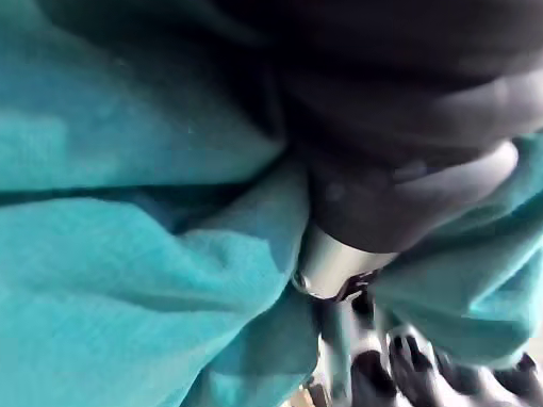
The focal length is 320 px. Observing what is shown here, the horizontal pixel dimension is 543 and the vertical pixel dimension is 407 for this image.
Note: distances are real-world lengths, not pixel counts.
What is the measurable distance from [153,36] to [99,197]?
0.031 metres

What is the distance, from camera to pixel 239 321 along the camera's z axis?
0.218 ft

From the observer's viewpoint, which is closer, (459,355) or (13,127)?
(13,127)

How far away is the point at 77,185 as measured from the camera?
0.058 metres

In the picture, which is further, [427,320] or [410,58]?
[427,320]

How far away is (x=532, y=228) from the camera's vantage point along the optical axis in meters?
0.073

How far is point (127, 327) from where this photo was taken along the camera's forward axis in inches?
2.46

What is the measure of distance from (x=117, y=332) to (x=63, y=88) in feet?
0.148

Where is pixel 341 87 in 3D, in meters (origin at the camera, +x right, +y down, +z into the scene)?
(0.013, -0.022, 0.061)

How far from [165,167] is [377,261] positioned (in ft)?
0.170

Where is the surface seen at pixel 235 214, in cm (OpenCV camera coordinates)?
(-0.7, 0.2, 6.4)

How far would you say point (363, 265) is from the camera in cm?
7.8

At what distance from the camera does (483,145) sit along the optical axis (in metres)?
0.061

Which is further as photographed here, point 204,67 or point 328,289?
point 328,289

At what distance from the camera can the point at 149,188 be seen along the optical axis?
6.2cm

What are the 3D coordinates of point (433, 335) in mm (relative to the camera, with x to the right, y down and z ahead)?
(45, 36, 92)

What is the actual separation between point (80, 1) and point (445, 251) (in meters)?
0.089

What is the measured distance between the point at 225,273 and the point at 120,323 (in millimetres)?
22

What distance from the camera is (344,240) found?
2.88 inches

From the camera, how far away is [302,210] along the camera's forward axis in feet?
0.230

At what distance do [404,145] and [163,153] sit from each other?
0.150 feet
